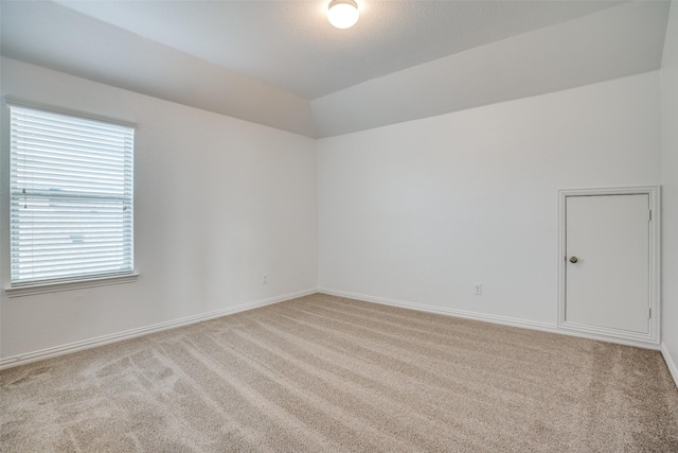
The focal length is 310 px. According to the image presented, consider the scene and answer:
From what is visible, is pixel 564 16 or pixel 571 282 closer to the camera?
pixel 564 16

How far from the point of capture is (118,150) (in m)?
3.24

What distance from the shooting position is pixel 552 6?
2477 millimetres

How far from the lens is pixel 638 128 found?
9.85 ft

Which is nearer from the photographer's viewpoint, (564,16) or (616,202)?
(564,16)

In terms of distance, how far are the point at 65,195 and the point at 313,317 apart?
9.42 ft

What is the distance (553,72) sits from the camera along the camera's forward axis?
3.16m

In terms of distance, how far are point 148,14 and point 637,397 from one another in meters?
4.60

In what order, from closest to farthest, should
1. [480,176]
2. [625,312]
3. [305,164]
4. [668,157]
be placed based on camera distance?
[668,157] < [625,312] < [480,176] < [305,164]

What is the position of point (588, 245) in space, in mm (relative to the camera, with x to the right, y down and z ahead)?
(2584, 197, 3260)

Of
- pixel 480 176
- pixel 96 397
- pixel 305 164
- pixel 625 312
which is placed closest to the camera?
pixel 96 397

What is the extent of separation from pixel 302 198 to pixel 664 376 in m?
4.49

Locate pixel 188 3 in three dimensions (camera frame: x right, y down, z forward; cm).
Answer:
(-114, -168, 238)

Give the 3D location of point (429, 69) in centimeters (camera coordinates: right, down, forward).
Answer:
(100, -174, 349)

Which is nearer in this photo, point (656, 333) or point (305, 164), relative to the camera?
point (656, 333)

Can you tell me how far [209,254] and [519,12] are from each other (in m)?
4.00

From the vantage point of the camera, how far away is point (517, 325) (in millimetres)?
3633

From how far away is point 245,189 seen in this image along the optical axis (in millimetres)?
4359

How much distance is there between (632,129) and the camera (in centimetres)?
302

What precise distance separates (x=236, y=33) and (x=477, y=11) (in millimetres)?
2021

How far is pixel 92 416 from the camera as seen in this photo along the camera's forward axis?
79.1 inches

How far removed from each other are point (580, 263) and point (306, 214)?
12.2 feet

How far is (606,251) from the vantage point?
3.18 m
